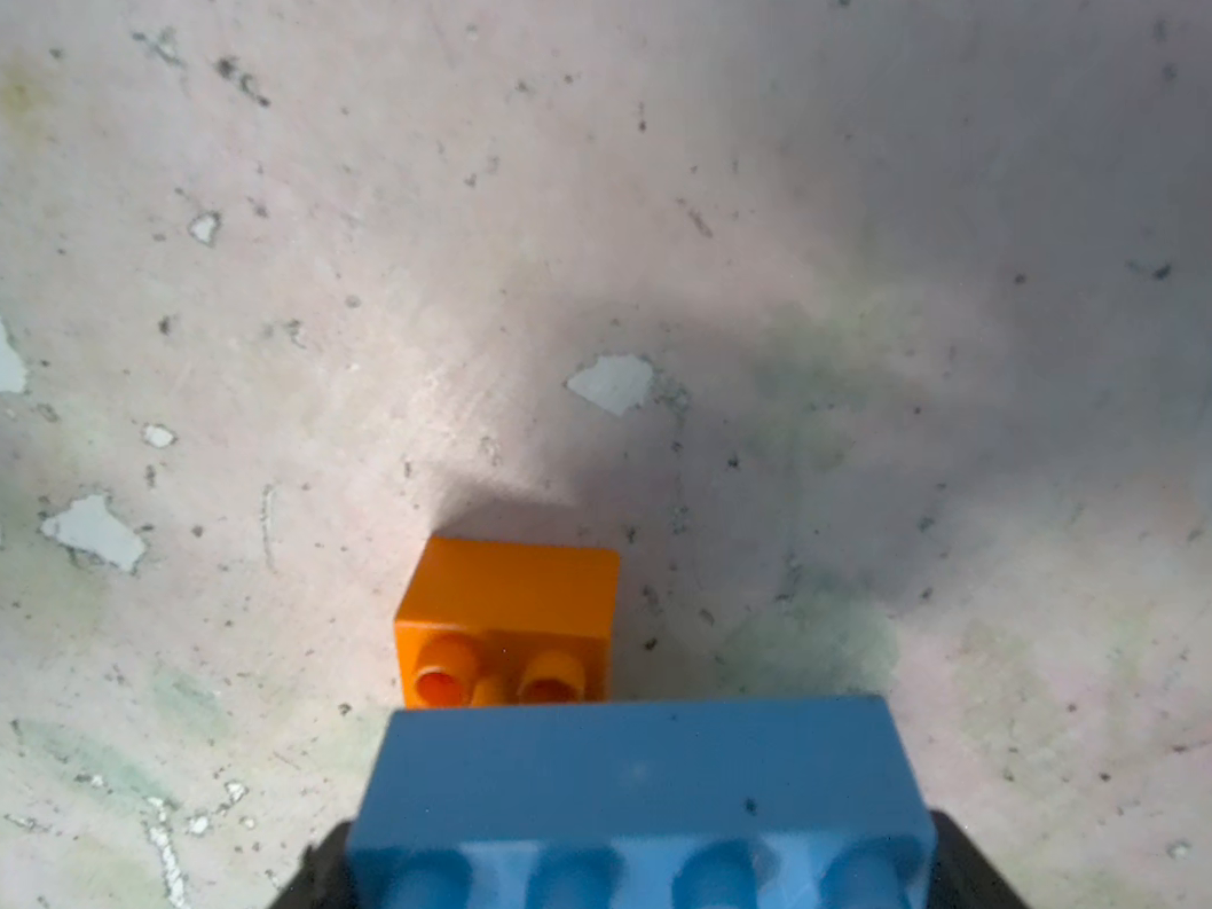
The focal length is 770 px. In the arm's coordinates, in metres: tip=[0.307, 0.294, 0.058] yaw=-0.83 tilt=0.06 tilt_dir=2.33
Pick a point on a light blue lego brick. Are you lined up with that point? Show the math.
Light blue lego brick: at (643, 791)
Going straight down, the gripper lands at: (626, 847)
Offset right in the image ≈ 0.002 m
Offset up in the image ≈ 0.016 m
Image right, in the arm's axes = (cos(yaw), sin(yaw)) = (cos(-0.83), sin(-0.83)) = (0.675, -0.738)
Image up, in the arm's axes = (-sin(yaw), cos(yaw)) = (0.738, 0.675)
Move = offset right × image right + offset up × image up = 0.002 × (0.675, -0.738) + 0.016 × (0.738, 0.675) = (0.013, 0.009) m
Goal = tip + move = (0.307, 0.294) + (0.013, 0.009) = (0.320, 0.303) m
Length of the move = √(0.013² + 0.009²) = 0.016 m
Lined up (within 0.02 m)? 0.016 < 0.02, so yes
